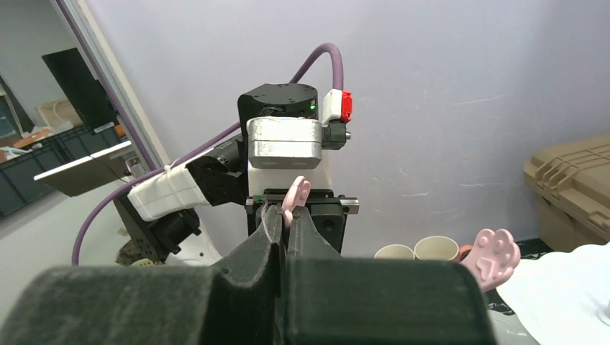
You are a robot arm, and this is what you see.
the spot at pixel [141, 87] depth (from camera): 67.9 cm
range to the spot at pixel [107, 47]: 64.1 cm
camera depth of the spot at pixel [503, 93]: 61.2 cm
the spot at pixel [126, 119] camera depth: 67.4 cm
camera-to-spot at pixel [333, 198] distance: 21.6 cm
